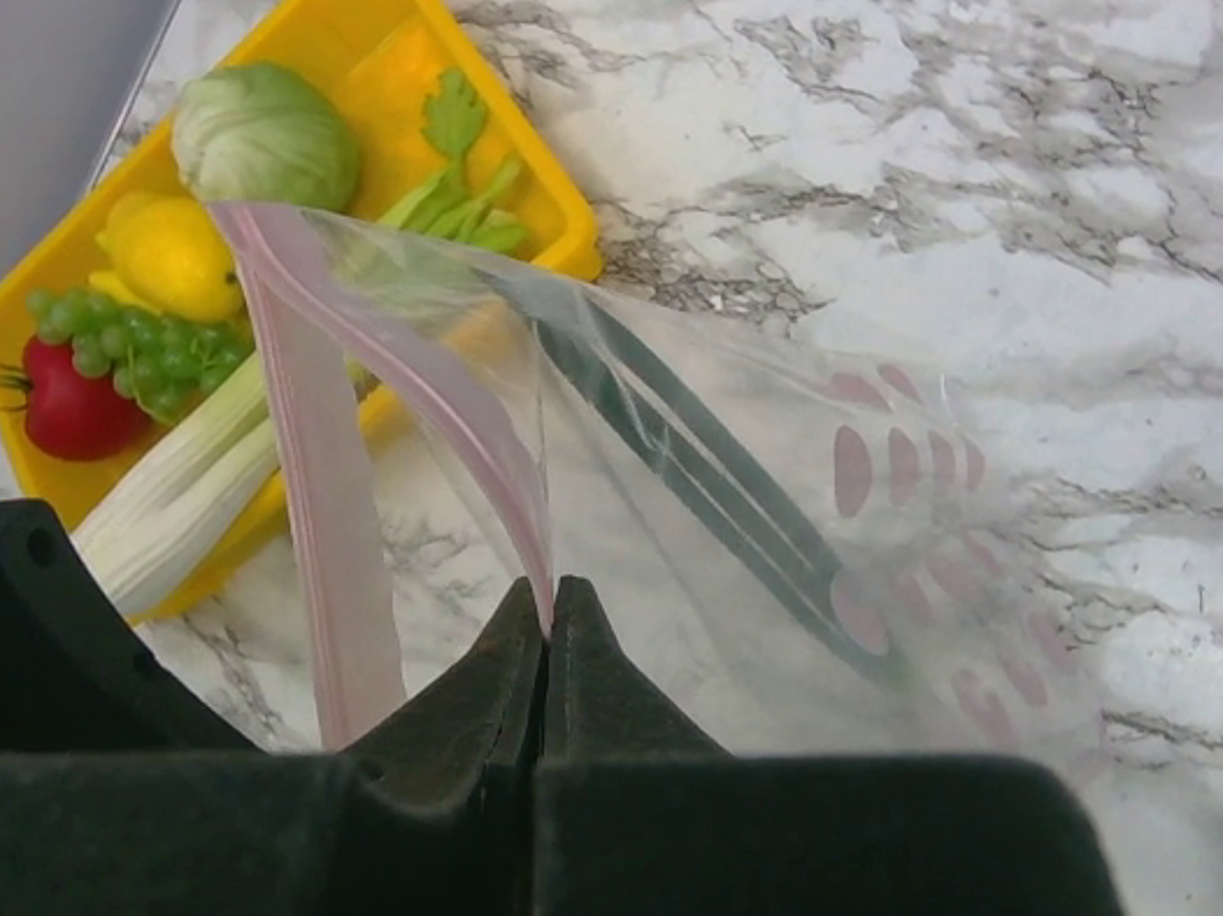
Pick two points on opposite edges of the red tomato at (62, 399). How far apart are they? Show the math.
Physical span: about 7.5 cm
Endpoints: (22, 359), (116, 453)
Apparent span = sqrt((116 - 22)^2 + (453 - 359)^2) = 133 px
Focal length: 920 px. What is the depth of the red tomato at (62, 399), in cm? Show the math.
Depth = focal length * physical span / apparent span = 920 * 7.5 / 133 = 51.9 cm
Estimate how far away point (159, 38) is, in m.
0.641
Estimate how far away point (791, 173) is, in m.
0.460
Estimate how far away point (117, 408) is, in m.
0.540
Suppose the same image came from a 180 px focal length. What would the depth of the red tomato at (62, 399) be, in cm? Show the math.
Depth = focal length * physical span / apparent span = 180 * 7.5 / 133 = 10.2 cm
